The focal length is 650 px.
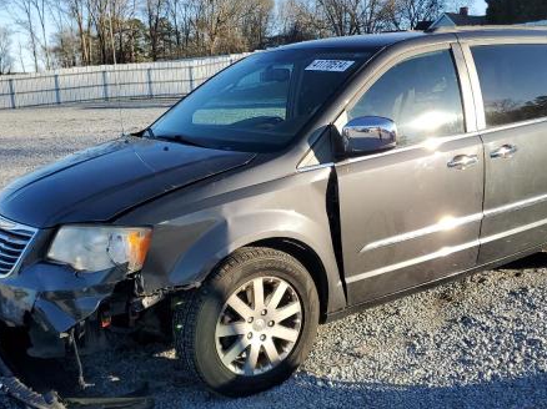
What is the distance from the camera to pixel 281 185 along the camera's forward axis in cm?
339

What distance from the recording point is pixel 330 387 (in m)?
3.47

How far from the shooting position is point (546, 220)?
4.60 meters

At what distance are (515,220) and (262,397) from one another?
2.15 meters

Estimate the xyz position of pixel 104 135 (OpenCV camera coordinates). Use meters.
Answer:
(-3.98, -1.63, 15.68)

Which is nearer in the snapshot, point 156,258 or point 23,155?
point 156,258

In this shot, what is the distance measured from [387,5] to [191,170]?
76597 mm

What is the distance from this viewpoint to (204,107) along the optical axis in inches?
179

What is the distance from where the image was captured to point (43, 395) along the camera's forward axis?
304 centimetres

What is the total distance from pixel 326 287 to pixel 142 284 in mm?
1050

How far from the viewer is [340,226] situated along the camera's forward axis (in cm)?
355

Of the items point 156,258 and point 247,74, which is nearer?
point 156,258

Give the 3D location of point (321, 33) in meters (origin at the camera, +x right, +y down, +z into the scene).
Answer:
(5.56, -19.78, 75.03)

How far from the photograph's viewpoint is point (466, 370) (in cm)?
357

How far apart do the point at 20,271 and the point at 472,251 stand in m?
2.68

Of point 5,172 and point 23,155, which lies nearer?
point 5,172

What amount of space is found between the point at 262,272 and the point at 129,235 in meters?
0.69

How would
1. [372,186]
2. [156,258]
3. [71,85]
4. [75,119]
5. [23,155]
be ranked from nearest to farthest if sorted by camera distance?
[156,258]
[372,186]
[23,155]
[75,119]
[71,85]

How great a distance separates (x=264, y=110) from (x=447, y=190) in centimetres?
125

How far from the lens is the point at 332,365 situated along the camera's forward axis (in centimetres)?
371

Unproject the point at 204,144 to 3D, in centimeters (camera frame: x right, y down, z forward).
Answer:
(-41, -36, 389)

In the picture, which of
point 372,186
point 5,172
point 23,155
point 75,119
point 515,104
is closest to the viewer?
point 372,186

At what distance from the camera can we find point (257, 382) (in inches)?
134
